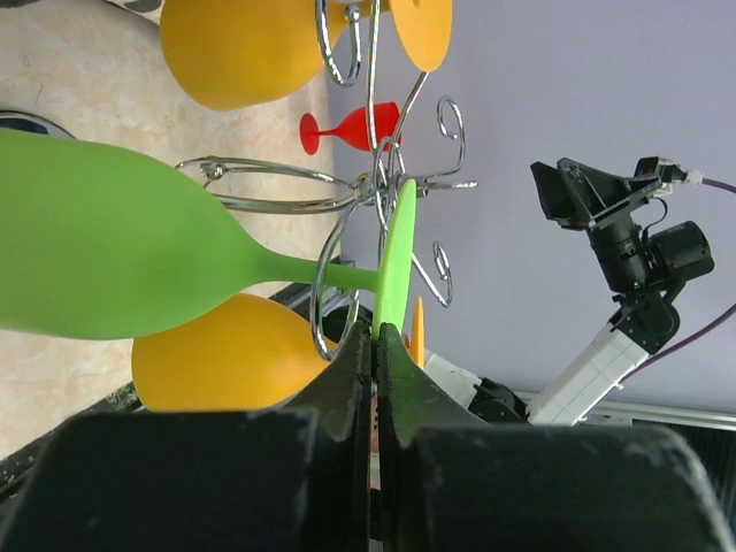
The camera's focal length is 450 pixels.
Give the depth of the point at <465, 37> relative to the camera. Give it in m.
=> 0.840m.
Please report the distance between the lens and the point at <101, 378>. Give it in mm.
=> Around 442mm.
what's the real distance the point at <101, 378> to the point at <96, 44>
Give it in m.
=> 0.323m or so.
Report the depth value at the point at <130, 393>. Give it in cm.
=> Somewhere near 47.6cm.
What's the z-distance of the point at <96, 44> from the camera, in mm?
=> The point at <96, 44> sits about 423mm away.
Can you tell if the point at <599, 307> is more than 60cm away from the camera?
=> Yep
